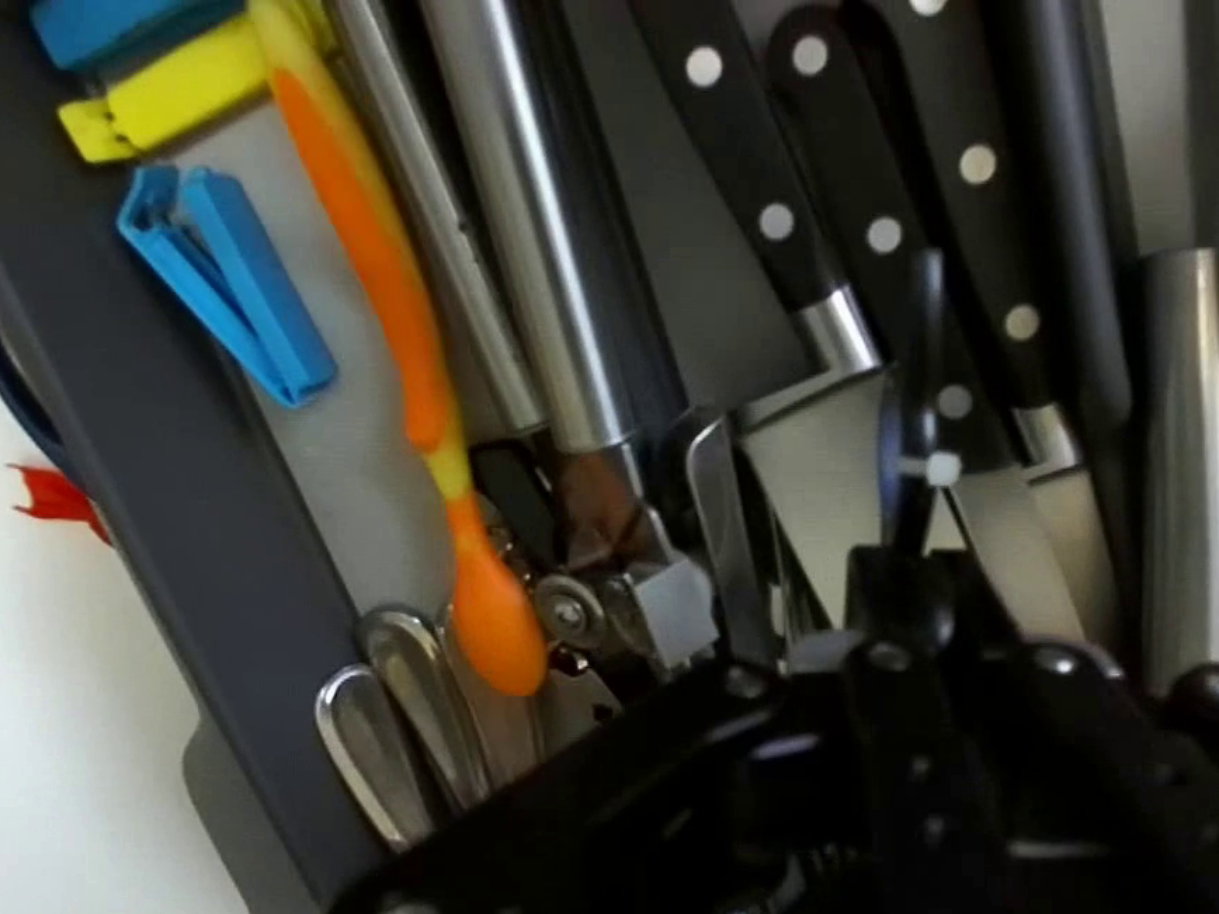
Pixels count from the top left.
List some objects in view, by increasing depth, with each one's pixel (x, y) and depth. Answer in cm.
1. black handled knife: [700, 49], 18.5 cm
2. black handled utensil: [1051, 55], 19.0 cm
3. silver metal handle utensil: [562, 244], 19.2 cm
4. black handled knife: [941, 65], 19.7 cm
5. silver metal handle utensil: [407, 155], 20.0 cm
6. yellow plastic clip: [205, 77], 21.0 cm
7. blue plastic clip: [202, 236], 22.5 cm
8. silver metal handle utensil: [406, 650], 27.8 cm
9. silver metal handle utensil: [358, 726], 28.6 cm
10. red plastic object: [52, 496], 30.1 cm

